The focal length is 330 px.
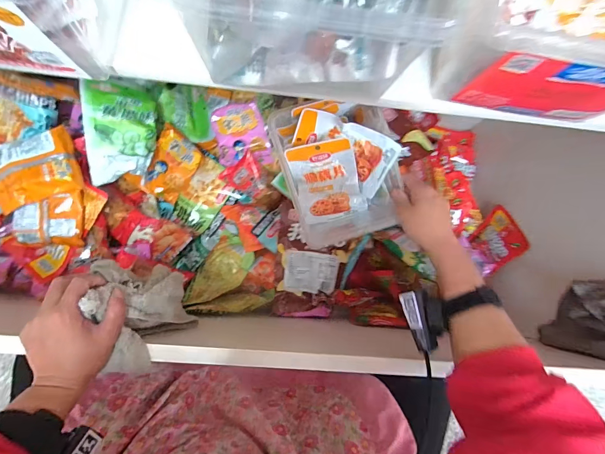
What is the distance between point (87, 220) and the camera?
65.1 cm

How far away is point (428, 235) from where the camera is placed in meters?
0.405

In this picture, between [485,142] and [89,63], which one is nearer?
[89,63]

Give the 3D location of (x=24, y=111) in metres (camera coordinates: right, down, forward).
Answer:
(-0.528, -0.219, 0.628)

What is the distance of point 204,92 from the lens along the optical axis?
2.542ft

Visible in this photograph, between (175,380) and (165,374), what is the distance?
0.018 m

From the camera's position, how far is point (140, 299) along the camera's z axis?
0.398m

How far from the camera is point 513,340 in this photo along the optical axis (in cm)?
32.4

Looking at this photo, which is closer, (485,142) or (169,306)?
(169,306)

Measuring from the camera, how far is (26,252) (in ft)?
2.224

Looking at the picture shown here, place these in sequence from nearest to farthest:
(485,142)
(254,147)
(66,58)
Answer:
1. (66,58)
2. (254,147)
3. (485,142)

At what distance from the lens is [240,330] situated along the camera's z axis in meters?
0.650

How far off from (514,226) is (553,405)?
0.606 metres

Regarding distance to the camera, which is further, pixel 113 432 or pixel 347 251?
pixel 347 251

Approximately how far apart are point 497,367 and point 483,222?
643 mm

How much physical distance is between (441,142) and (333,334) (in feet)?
2.208

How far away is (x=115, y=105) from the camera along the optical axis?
0.639 m

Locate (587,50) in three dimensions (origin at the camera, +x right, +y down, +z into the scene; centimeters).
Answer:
(23.9, -14.8, 27.7)

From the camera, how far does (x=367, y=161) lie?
0.491 meters

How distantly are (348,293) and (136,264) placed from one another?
47.9 cm

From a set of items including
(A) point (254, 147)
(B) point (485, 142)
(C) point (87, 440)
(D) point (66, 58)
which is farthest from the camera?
(B) point (485, 142)

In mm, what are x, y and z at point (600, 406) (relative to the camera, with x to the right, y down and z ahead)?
(935, 563, 1036)

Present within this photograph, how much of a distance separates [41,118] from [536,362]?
0.844m
